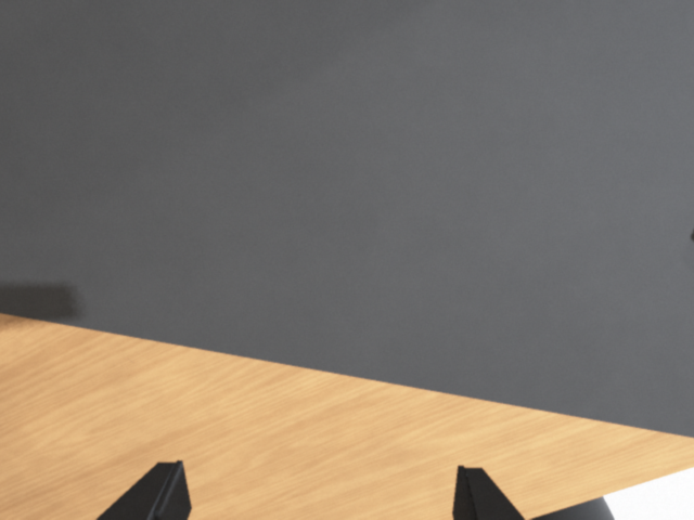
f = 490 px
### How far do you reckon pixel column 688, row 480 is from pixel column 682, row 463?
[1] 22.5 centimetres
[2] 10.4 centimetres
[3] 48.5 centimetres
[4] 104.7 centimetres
4

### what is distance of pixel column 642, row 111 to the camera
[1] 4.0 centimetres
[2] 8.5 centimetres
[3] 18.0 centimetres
3

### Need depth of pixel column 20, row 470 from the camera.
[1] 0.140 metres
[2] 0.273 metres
2

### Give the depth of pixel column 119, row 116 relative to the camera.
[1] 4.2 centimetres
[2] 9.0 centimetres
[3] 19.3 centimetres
3

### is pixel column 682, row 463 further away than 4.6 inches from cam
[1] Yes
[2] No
1

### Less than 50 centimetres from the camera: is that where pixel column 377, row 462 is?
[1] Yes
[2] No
1

